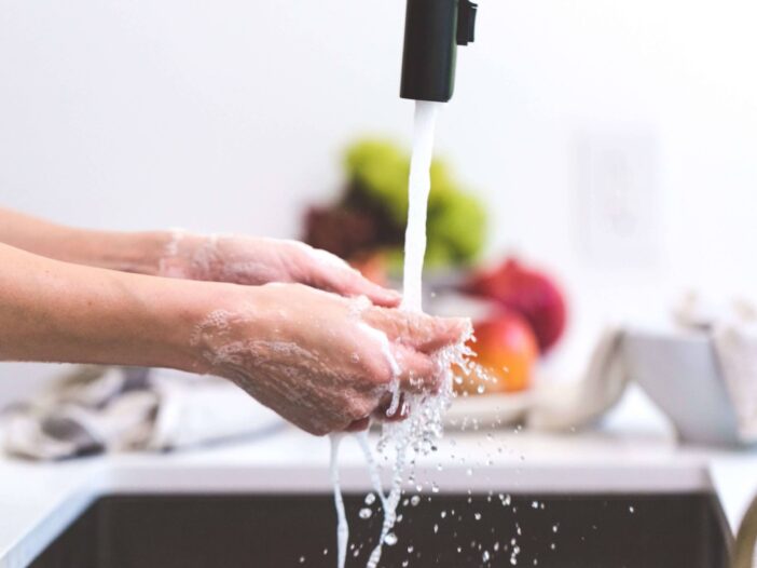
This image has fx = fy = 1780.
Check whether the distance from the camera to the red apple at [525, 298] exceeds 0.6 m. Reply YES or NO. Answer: YES
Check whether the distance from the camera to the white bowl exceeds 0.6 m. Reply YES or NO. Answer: YES
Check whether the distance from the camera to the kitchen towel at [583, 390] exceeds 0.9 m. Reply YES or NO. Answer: YES
